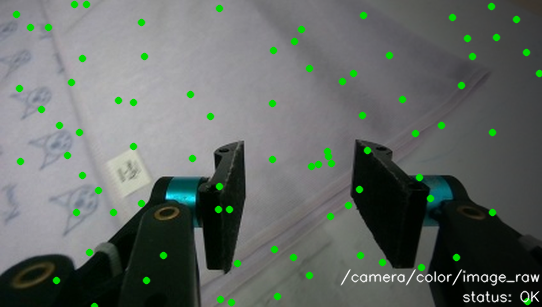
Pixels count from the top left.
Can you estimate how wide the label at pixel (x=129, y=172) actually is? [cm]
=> 2.1
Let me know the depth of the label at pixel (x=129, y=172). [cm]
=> 17.3
